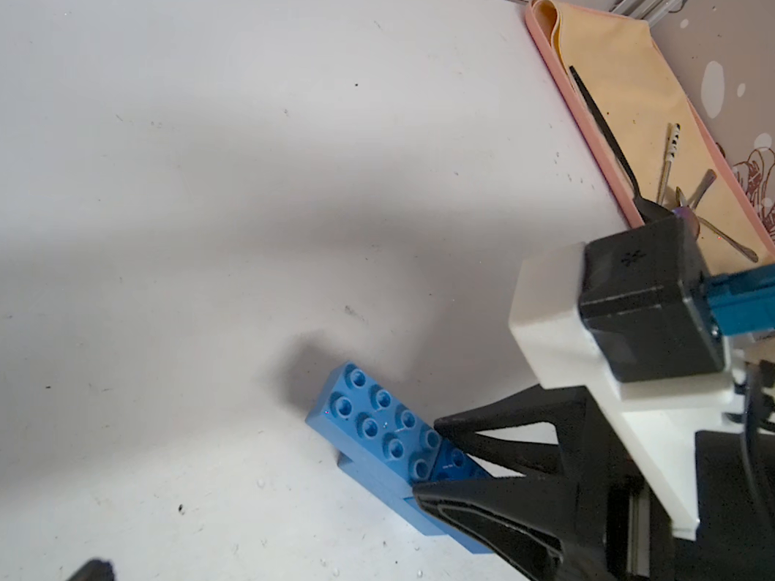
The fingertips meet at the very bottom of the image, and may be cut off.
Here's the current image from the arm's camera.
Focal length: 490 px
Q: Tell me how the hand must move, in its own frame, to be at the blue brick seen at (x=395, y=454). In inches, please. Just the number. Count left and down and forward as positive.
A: -1.2, 3.2, 4.5
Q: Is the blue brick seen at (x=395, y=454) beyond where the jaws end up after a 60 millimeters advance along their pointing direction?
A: Yes.
